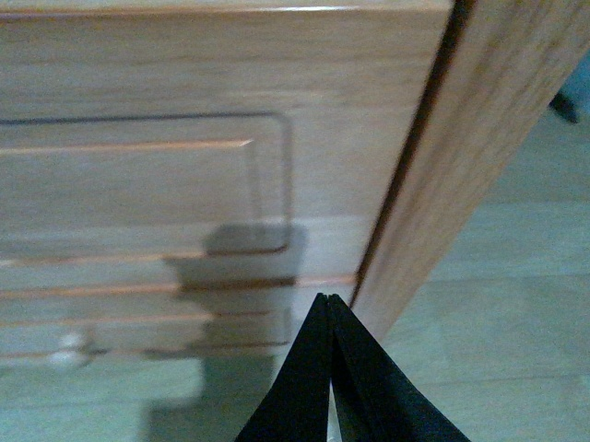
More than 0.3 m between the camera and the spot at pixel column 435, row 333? Yes.
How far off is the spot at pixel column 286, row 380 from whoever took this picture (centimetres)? 6.8 cm.
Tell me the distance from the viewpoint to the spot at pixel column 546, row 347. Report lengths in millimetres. 474 mm.
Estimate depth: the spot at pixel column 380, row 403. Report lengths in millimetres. 63 mm.
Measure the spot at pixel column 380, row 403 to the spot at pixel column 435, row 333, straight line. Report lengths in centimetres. 47.2 cm.
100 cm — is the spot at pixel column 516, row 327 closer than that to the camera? Yes.
